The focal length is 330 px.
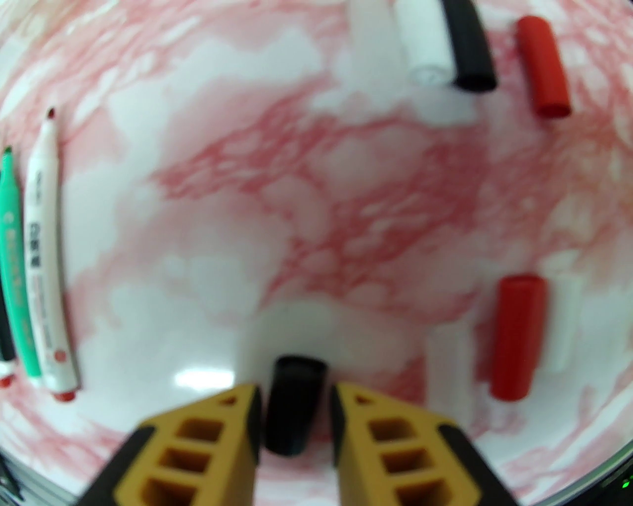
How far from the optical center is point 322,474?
96mm

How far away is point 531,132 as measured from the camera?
0.281ft

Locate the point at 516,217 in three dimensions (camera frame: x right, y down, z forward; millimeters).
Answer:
(70, -7, 87)

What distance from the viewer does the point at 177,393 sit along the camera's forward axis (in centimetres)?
10.4

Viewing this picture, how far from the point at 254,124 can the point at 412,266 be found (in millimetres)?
65

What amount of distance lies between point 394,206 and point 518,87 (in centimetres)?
6.7

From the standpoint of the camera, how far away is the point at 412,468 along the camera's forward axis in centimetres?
5.8

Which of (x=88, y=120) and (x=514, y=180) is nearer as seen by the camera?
(x=514, y=180)

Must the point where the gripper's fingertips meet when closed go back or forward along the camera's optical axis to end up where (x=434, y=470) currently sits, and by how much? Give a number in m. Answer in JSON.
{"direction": "back", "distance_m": 0.045}

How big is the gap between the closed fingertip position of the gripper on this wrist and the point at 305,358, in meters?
0.01

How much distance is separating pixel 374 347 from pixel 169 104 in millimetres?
107

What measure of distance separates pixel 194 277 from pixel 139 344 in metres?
0.04

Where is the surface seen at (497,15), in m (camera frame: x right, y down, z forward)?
(0.079, -0.088, 0.086)

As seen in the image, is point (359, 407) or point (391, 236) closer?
point (359, 407)

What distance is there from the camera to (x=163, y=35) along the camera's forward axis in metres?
0.11

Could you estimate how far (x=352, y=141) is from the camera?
3.74 inches

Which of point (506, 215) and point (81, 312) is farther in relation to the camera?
point (81, 312)

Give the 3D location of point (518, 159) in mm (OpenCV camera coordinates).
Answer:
(72, -26, 87)

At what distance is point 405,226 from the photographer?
9.3 centimetres

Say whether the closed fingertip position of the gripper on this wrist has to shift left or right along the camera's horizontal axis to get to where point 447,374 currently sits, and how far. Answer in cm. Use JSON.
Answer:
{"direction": "right", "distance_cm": 4.6}

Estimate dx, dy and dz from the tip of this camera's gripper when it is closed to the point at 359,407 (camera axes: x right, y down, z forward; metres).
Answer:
(0.013, -0.008, -0.018)

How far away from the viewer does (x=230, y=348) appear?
10.1 cm

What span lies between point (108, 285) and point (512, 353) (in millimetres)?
138

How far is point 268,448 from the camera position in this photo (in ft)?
0.29
